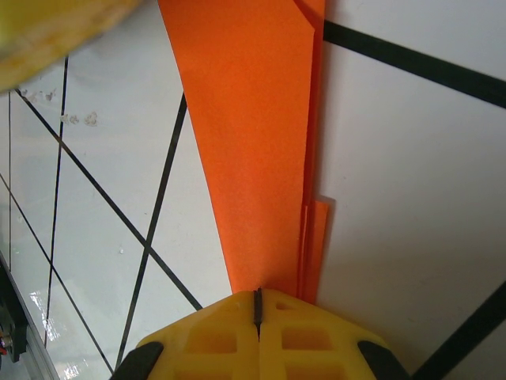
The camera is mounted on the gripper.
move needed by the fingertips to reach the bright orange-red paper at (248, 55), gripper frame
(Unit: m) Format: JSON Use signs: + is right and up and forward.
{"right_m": -0.003, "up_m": 0.068, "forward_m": 0.023}
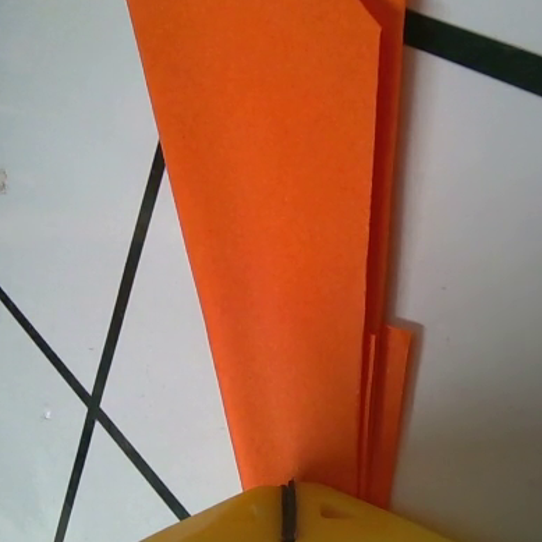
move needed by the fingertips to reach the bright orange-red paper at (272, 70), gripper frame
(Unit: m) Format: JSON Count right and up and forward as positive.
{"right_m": -0.003, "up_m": 0.068, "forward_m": 0.023}
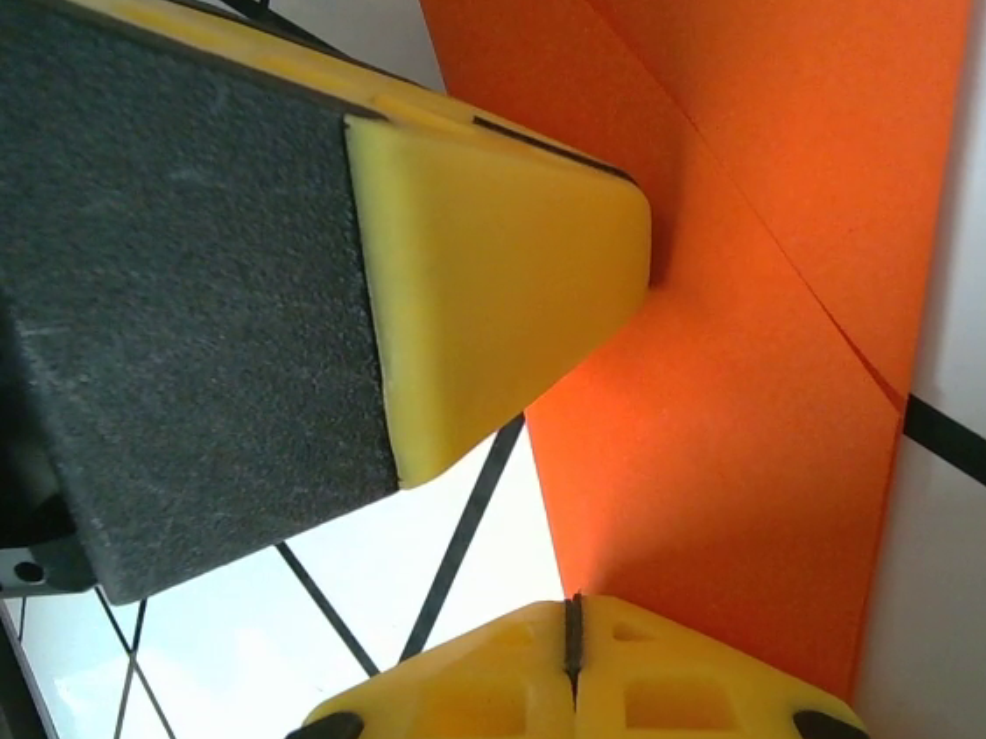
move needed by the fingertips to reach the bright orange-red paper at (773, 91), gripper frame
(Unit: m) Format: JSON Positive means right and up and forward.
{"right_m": 0.022, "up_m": 0.067, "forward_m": 0.016}
